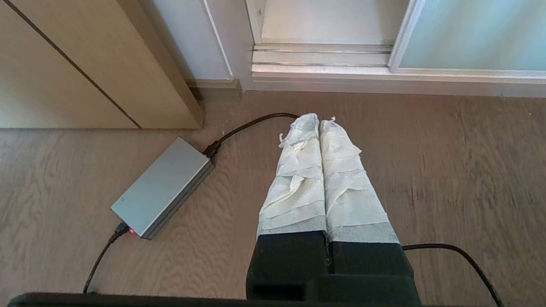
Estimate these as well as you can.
[request] Quick check: the grey power adapter wider than 24 centimeters? Format: JSON
[reply] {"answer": false}
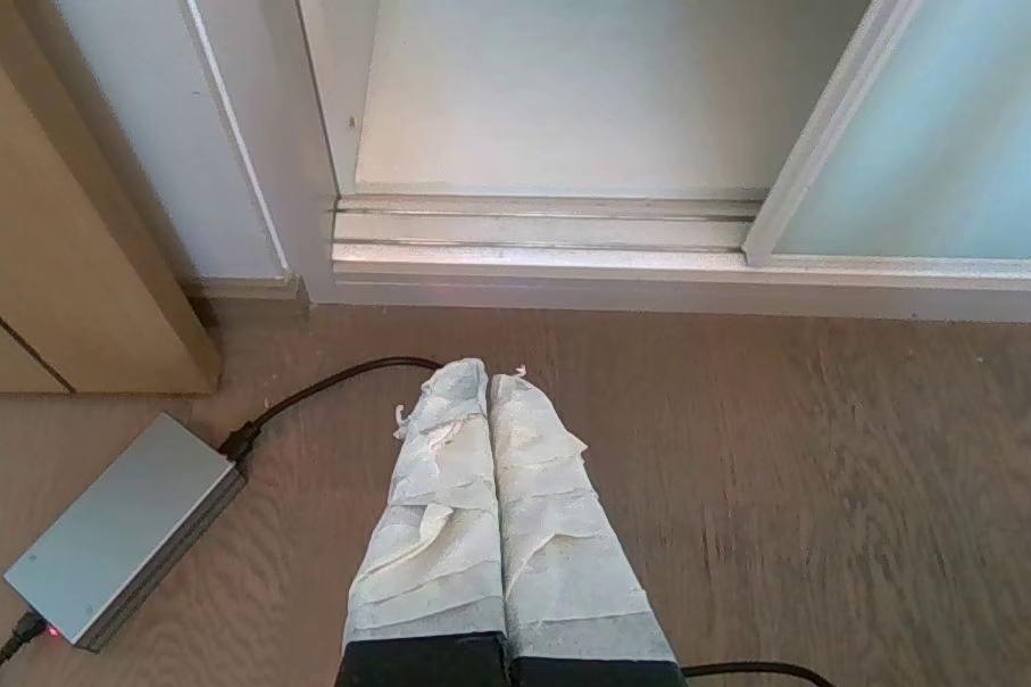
[request] Quick check: the grey power brick wider than 26 centimeters? Format: JSON
[reply] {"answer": false}
